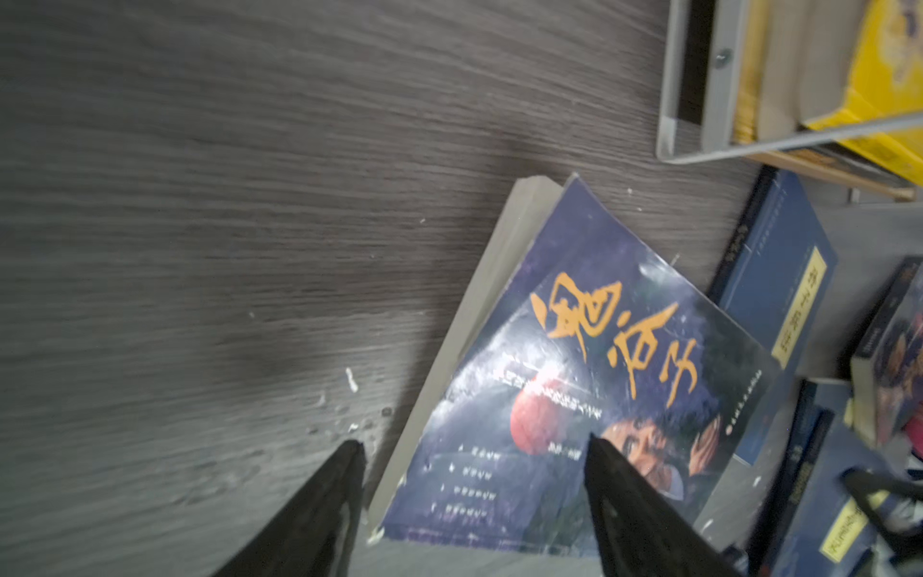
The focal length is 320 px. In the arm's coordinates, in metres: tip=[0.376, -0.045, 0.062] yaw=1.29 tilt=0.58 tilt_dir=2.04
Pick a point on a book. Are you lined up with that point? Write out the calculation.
Book: pixel (604, 351)
Spot straight below the gripper: (437, 416)
Gap right in the picture ≈ 0.077 m
Gap up in the picture ≈ 0.015 m
Picture right, in the arm's axes = (cos(yaw), sin(yaw)) = (cos(1.29), sin(1.29)) = (0.277, 0.961)
Picture up, in the arm's axes = (-sin(yaw), cos(yaw)) = (-0.961, 0.277)
Move = gap right · picture right + gap up · picture up = 0.077 · (0.277, 0.961) + 0.015 · (-0.961, 0.277) = (0.007, 0.078) m
New position = tip + move = (0.376, -0.045) + (0.007, 0.078) = (0.383, 0.033) m
Length of the move = √(0.007² + 0.078²) = 0.078 m
Lined up (within 0.02 m)? 0.078 ≥ 0.02, so no
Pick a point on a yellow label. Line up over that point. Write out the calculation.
Yellow label: pixel (803, 301)
Spot straight below the gripper: (437, 416)
Gap right in the picture ≈ 0.314 m
Gap up in the picture ≈ 0.018 m
Picture right, in the arm's axes = (cos(yaw), sin(yaw)) = (cos(1.29), sin(1.29)) = (0.277, 0.961)
Picture up, in the arm's axes = (-sin(yaw), cos(yaw)) = (-0.961, 0.277)
Move = gap right · picture right + gap up · picture up = 0.314 · (0.277, 0.961) + 0.018 · (-0.961, 0.277) = (0.070, 0.307) m
New position = tip + move = (0.376, -0.045) + (0.070, 0.307) = (0.446, 0.262) m
Length of the move = √(0.070² + 0.307²) = 0.315 m
Already lined up (within 0.02 m)? 0.315 ≥ 0.02, so no
